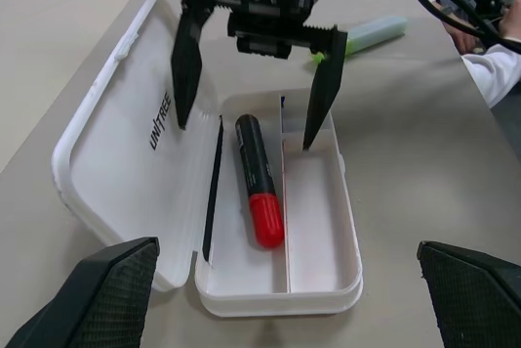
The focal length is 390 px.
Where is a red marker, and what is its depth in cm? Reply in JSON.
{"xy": [260, 190], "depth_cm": 23.3}
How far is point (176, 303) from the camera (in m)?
0.21
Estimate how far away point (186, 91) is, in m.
0.22
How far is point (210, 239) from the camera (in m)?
0.22
